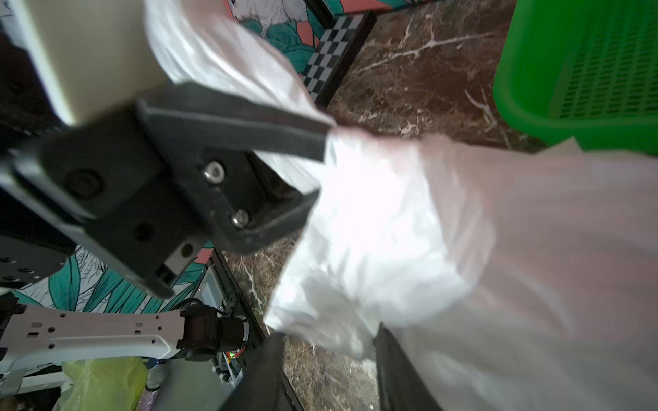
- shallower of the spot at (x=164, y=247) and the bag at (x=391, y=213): bag at (x=391, y=213)
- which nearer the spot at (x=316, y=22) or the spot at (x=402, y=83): spot at (x=402, y=83)
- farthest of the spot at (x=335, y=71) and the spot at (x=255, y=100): spot at (x=335, y=71)
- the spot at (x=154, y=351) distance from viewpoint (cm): 37.0
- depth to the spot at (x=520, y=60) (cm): 23.1
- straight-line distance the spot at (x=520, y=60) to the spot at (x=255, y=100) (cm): 29.0
